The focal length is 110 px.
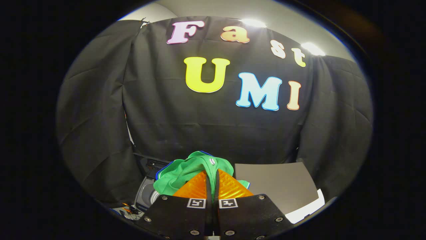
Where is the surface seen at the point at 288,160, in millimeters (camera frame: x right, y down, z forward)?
(896, 503, 1058)

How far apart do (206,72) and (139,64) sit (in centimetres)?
50.8

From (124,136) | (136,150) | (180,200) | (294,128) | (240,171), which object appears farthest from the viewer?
(294,128)

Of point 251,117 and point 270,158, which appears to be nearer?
point 251,117

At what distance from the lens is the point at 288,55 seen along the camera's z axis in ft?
2.054

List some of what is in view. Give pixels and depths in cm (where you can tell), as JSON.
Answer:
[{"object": "dark panel", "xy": [151, 163], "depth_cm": 39.8}, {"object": "green garment", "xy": [191, 170]}, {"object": "flat grey board", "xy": [276, 186]}]

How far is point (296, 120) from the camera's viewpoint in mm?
864

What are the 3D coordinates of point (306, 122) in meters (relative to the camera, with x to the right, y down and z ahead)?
(0.932, -0.027, 0.827)

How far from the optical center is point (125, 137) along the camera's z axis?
0.631m

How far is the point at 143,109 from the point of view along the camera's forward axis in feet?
2.210

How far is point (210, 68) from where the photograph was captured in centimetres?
67.9

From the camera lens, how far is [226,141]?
908mm

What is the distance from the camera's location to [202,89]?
0.741 meters

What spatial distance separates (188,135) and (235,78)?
2.041ft

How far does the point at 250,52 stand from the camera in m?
0.635

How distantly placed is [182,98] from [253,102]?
1.752ft

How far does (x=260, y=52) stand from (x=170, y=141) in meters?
1.129

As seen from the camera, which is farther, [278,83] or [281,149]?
[281,149]
